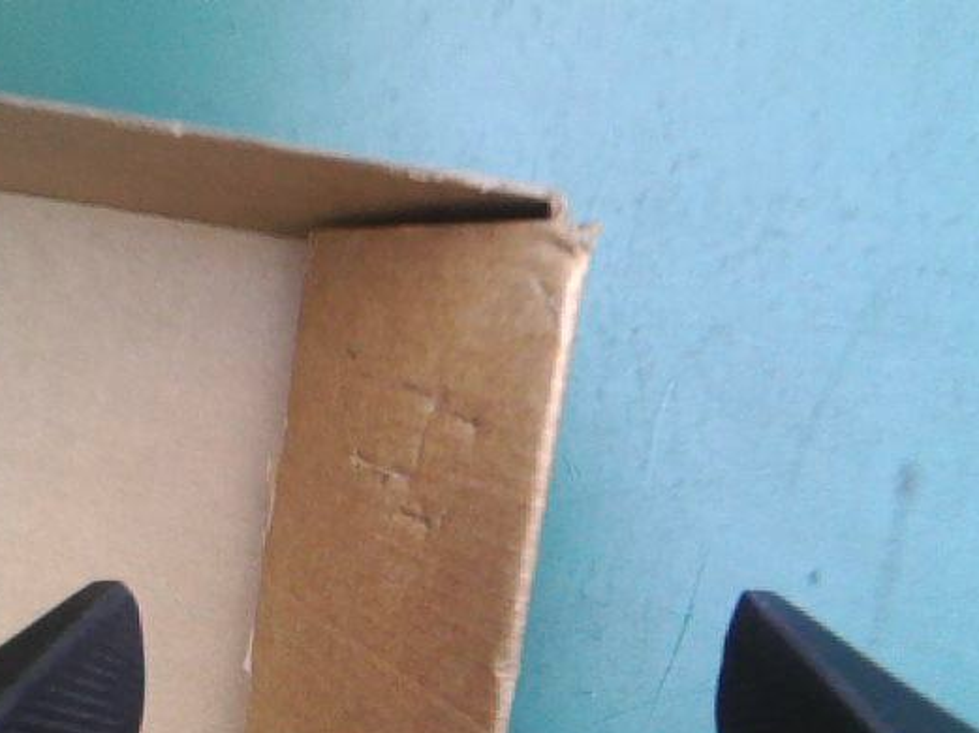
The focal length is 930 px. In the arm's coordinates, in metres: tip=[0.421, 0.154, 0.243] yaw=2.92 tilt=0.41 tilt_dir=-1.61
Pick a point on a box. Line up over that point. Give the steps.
Box: pixel (209, 371)
Spot straight below the gripper: (449, 587)
Error right in the picture ≈ -0.073 m
Error up in the picture ≈ 0.047 m
Picture right, in the arm's axes = (cos(yaw), sin(yaw)) = (cos(2.92), sin(2.92)) = (-0.976, 0.220)
Picture up, in the arm's axes = (-sin(yaw), cos(yaw)) = (-0.220, -0.976)
Move = error right * picture right + error up * picture up = -0.073 * (-0.976, 0.220) + 0.047 * (-0.220, -0.976) = (0.061, -0.062) m
New position = tip + move = (0.421, 0.154) + (0.061, -0.062) = (0.482, 0.092) m
Length of the move = sqrt(0.061^2 + (-0.062)^2) = 0.087 m
Lined up before moving (within 0.02 m)? 0.087 >= 0.02, so no
